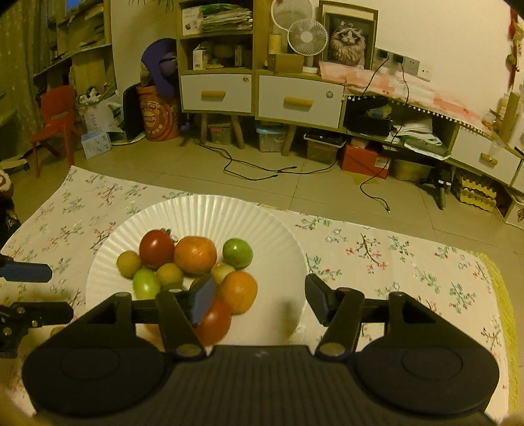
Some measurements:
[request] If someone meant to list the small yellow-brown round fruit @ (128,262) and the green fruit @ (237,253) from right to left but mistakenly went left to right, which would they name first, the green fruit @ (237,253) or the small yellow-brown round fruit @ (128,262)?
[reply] the small yellow-brown round fruit
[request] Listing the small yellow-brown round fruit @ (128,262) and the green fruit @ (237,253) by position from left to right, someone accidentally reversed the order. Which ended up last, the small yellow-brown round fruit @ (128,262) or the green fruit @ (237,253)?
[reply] the small yellow-brown round fruit
